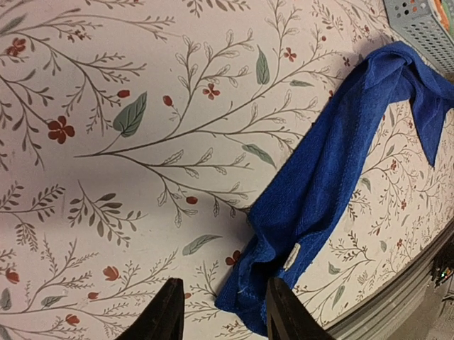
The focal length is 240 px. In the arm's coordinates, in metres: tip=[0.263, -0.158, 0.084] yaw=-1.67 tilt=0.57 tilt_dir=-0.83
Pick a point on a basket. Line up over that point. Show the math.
Basket: pixel (412, 18)
Spot straight below the gripper: (182, 235)
Offset right in the picture: about 0.305 m
Offset up in the picture: about 0.263 m
Picture right, in the arm's axes = (cos(yaw), sin(yaw)) = (cos(-1.67), sin(-1.67)) = (-0.099, -0.995)
Picture up, in the arm's axes = (-sin(yaw), cos(yaw)) = (0.995, -0.099)
Move = offset right * picture right + offset up * picture up = 0.305 * (-0.099, -0.995) + 0.263 * (0.995, -0.099) = (0.231, -0.330) m
Goal = tip + move = (0.263, -0.158) + (0.231, -0.330) = (0.494, -0.488) m
Distance to move = sqrt(0.231^2 + (-0.330)^2) = 0.403 m
Lined up already (within 0.02 m)? 0.403 >= 0.02, so no
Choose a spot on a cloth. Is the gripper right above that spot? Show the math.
Cloth: pixel (299, 210)
Spot straight below the gripper: (182, 235)
Offset right in the picture: about 0.095 m
Offset up in the picture: about 0.012 m
Picture right, in the arm's axes = (cos(yaw), sin(yaw)) = (cos(-1.67), sin(-1.67)) = (-0.099, -0.995)
Picture up, in the arm's axes = (-sin(yaw), cos(yaw)) = (0.995, -0.099)
Move = offset right * picture right + offset up * picture up = 0.095 * (-0.099, -0.995) + 0.012 * (0.995, -0.099) = (0.003, -0.096) m
Goal = tip + move = (0.263, -0.158) + (0.003, -0.096) = (0.266, -0.254) m
Distance to move = sqrt(0.003^2 + (-0.096)^2) = 0.096 m
Lined up (within 0.02 m)? 0.096 >= 0.02, so no
